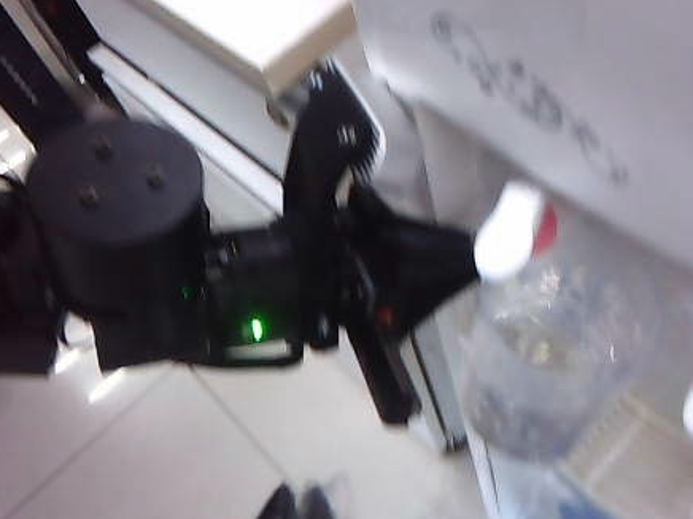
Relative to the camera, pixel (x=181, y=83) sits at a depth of 66.3 centimeters.
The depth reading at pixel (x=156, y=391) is 132.1 centimeters.
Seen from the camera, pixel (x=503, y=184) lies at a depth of 29.8 centimeters.
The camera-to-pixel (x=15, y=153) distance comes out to 180.2 centimeters.
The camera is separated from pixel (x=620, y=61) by 19.2 centimeters.
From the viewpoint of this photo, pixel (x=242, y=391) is 128.0 centimeters away.
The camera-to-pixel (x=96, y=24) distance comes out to 77.8 centimeters.
